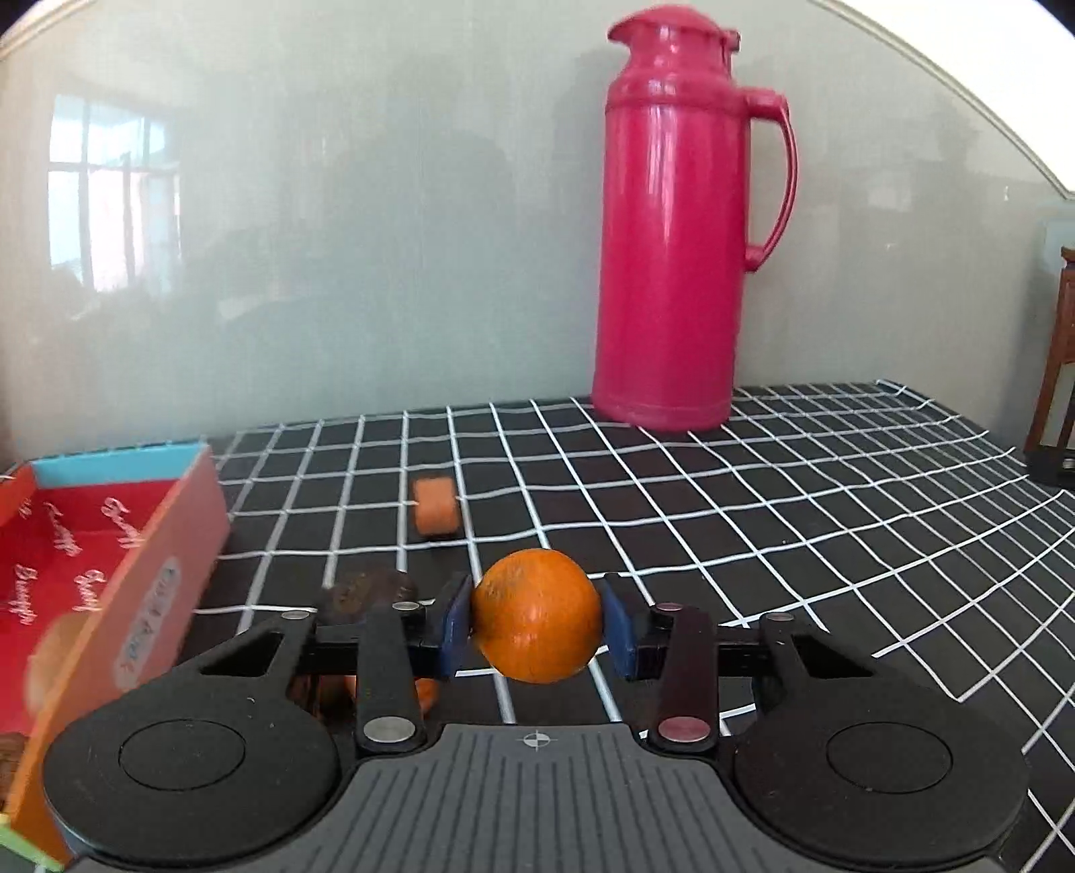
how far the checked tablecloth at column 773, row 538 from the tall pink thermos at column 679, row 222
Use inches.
Close to 9.8 inches.

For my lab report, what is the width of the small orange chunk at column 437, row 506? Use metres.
Looks like 0.025 metres.

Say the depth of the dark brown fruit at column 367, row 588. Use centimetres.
Roughly 19.4 centimetres.

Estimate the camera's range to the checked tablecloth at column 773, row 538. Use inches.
About 10.9 inches.

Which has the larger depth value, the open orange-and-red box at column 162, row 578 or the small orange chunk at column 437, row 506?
The small orange chunk is the farther one.

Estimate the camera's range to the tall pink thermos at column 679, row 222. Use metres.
Roughly 0.353 metres.

